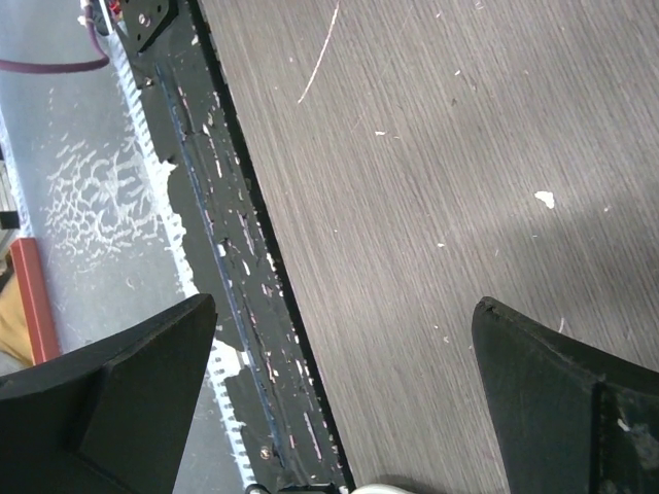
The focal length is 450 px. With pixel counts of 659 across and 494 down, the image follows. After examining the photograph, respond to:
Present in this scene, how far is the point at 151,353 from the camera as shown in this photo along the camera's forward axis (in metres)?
0.10

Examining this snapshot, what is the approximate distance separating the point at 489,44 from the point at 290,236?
18.2cm

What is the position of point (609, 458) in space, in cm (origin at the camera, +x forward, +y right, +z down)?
(6.9, 4.5, 3.4)

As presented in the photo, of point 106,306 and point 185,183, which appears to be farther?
point 106,306

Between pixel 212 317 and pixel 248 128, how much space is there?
0.23 m

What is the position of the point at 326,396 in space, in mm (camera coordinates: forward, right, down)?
(327, -1, 110)

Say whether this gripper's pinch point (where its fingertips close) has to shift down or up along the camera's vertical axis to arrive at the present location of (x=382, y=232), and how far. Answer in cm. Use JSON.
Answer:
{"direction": "up", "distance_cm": 2.9}

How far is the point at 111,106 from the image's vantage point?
0.48 metres

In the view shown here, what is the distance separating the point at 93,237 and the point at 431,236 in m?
0.44

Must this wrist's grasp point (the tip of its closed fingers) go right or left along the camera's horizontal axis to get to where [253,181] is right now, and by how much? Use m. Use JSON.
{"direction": "left", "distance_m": 0.064}

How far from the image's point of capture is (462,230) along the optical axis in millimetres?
246

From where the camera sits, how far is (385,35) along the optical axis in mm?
264

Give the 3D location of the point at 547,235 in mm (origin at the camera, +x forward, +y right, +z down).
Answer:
(217, 109, -6)

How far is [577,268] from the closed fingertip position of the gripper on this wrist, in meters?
0.13

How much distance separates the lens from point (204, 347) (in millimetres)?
143

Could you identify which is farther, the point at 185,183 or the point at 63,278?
the point at 63,278

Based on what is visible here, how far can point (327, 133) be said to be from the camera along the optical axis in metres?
0.30

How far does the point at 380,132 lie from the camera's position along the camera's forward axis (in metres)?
0.27

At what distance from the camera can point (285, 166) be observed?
1.077 feet

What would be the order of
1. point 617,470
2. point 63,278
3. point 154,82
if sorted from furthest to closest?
point 63,278
point 154,82
point 617,470

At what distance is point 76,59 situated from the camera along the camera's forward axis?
0.52m

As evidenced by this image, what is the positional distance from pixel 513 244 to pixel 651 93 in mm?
89

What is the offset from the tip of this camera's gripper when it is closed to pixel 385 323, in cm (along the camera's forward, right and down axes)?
(13.7, 3.3, 3.0)

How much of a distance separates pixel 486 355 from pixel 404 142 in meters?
0.16

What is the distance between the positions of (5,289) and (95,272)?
484 mm

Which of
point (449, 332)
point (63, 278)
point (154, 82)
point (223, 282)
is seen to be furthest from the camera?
point (63, 278)
